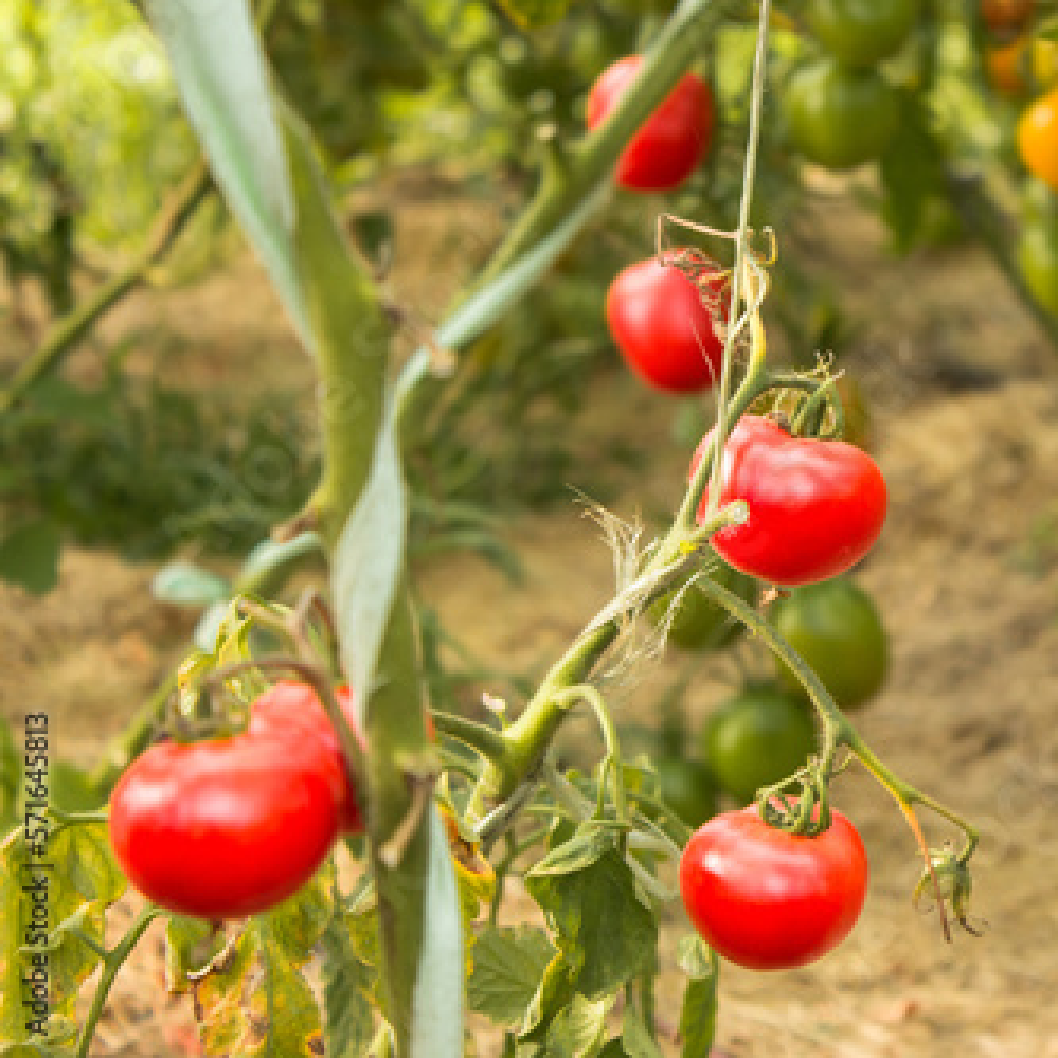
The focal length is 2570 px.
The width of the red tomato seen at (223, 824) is 3 in.
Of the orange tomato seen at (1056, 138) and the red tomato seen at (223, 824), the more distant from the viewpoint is the orange tomato.
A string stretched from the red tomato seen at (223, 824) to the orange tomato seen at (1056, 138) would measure 26 in.
